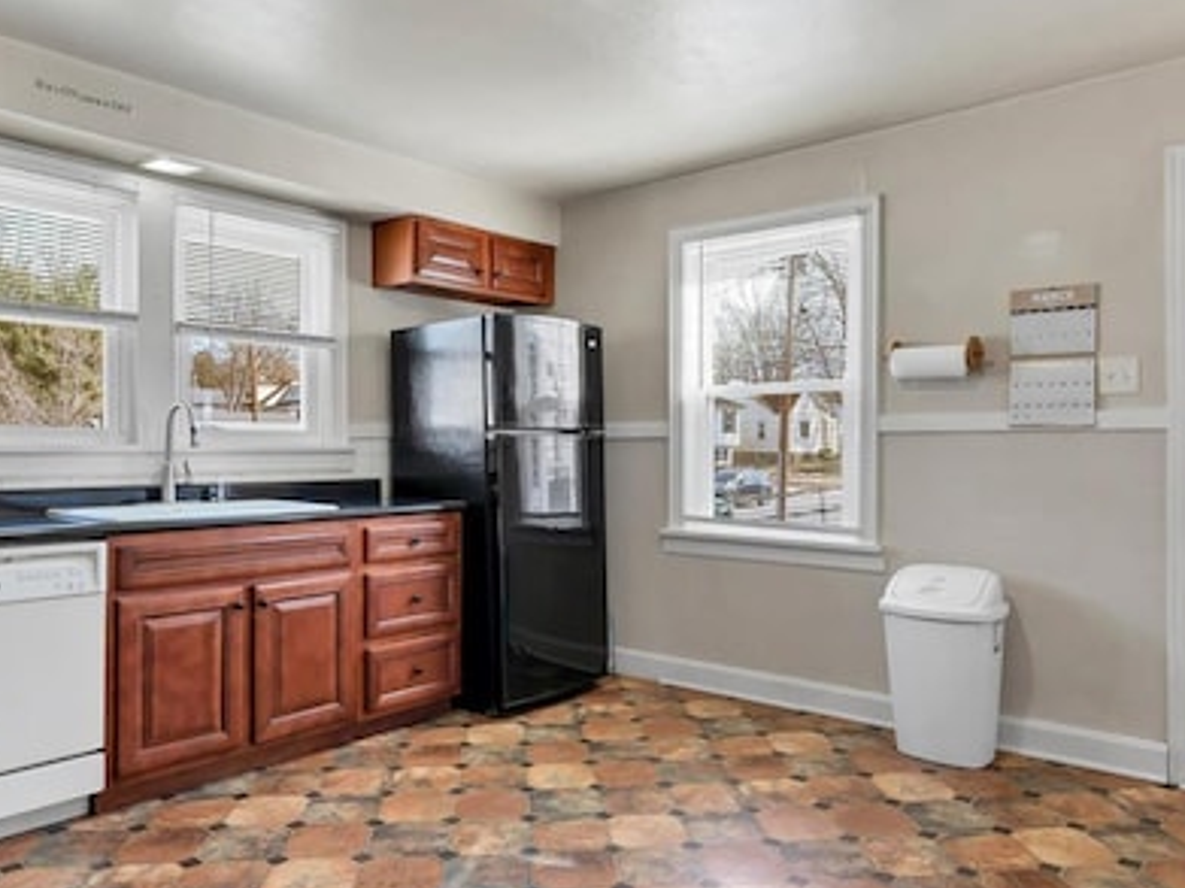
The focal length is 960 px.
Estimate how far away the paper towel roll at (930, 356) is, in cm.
350.6
